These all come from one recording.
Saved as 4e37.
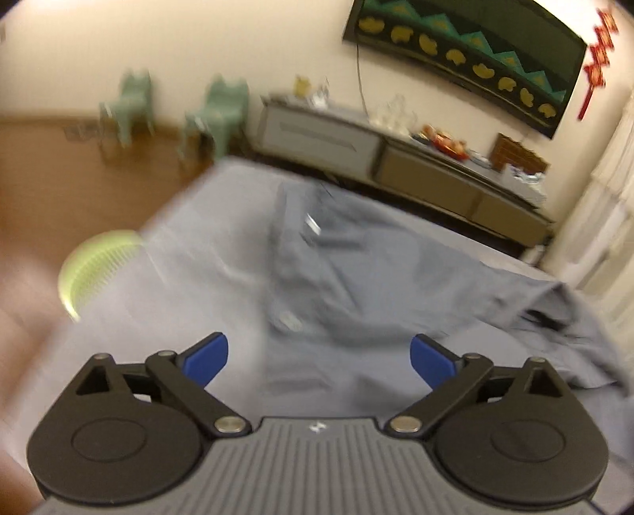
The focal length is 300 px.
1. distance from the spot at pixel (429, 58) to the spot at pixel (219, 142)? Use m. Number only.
1.29
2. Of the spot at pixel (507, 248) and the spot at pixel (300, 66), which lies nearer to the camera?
spot at pixel (300, 66)
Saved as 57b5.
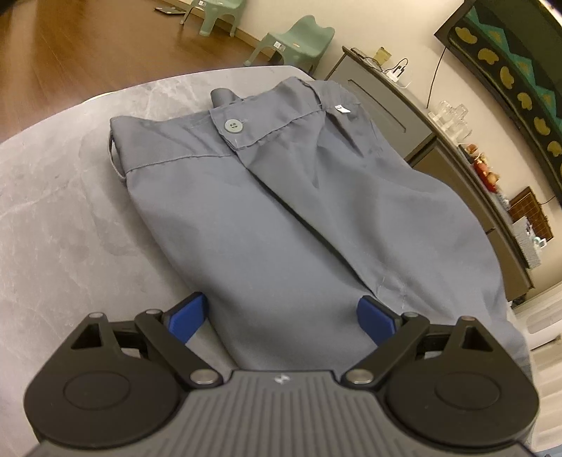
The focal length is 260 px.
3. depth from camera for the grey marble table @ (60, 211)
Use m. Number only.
0.12
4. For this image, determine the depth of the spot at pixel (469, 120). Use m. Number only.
1.21
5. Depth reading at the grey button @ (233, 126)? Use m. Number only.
0.19
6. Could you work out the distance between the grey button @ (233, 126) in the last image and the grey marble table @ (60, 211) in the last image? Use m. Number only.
0.14
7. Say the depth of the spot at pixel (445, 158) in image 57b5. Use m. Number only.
1.13
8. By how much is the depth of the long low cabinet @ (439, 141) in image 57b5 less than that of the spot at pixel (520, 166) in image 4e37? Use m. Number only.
0.49
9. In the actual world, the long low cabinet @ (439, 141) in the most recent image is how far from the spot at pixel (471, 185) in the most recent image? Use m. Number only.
0.30
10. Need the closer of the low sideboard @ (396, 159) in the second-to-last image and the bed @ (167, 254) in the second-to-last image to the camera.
bed
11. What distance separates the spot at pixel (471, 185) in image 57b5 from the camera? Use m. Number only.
1.13
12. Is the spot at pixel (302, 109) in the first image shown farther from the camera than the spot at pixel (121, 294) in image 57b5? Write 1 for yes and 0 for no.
1
